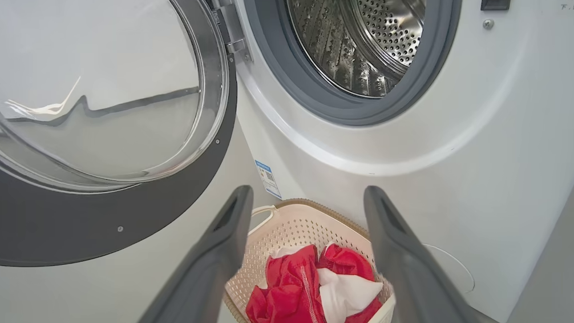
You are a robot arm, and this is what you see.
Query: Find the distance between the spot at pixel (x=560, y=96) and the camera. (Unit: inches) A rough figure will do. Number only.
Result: 9
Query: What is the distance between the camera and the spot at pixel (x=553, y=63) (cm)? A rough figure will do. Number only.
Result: 21
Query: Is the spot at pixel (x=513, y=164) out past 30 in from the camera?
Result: no
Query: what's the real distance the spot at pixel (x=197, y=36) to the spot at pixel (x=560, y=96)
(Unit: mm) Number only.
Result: 485
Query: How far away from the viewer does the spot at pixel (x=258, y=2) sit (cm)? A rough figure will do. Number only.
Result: 47
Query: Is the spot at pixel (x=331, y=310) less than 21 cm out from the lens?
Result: no
